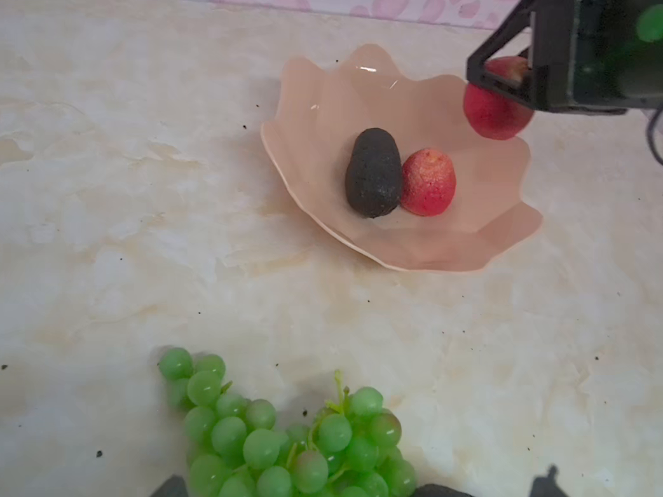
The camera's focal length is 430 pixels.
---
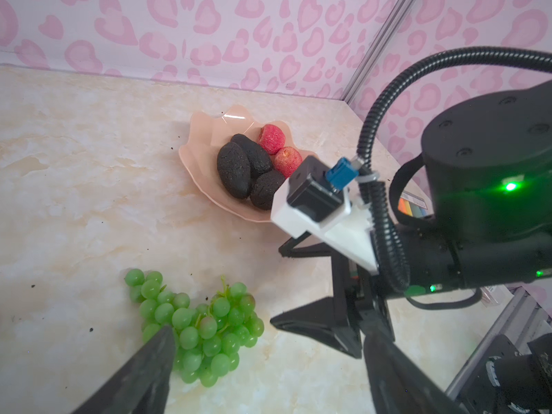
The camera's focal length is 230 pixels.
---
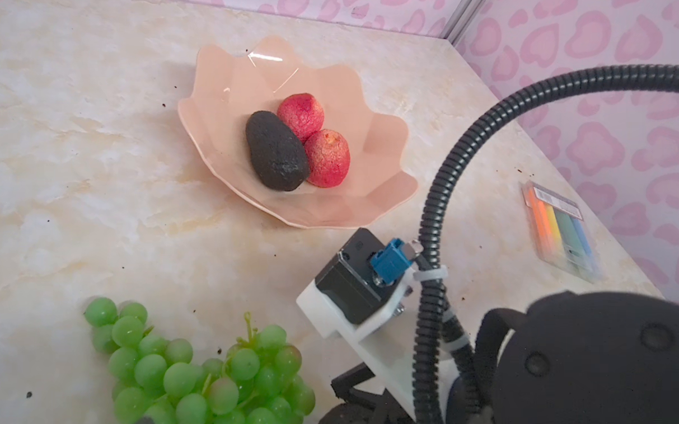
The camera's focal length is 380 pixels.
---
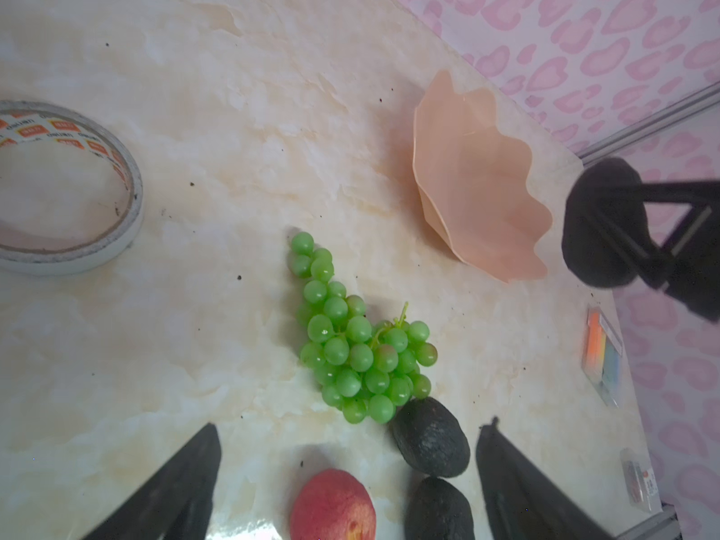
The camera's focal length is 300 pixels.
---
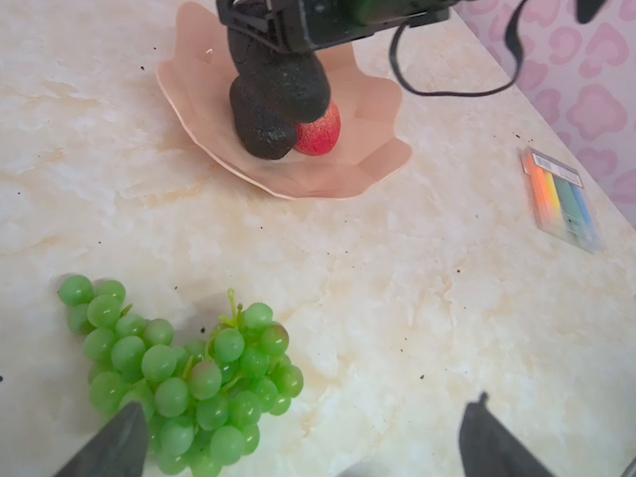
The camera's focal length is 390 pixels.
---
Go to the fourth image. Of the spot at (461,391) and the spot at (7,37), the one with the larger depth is the spot at (461,391).
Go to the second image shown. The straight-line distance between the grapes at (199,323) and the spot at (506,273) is 24.5 cm.
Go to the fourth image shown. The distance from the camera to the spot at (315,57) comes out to 33.2 cm.
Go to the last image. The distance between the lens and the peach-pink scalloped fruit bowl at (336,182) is 36.4 cm.
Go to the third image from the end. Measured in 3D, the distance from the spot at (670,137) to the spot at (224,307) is 72.6 cm.
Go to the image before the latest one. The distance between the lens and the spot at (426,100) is 34.4 cm.
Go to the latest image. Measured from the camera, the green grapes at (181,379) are 21.8 cm away.
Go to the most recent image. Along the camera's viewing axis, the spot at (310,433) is 28.6 cm out.
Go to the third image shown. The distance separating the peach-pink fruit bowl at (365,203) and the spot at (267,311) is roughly 14.6 cm.
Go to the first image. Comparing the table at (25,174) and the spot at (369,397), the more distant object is the table at (25,174).
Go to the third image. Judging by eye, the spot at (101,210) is 30.1 cm from the camera.
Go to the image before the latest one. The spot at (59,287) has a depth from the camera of 16.8 cm.
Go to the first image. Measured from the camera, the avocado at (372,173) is 35.5 cm away.
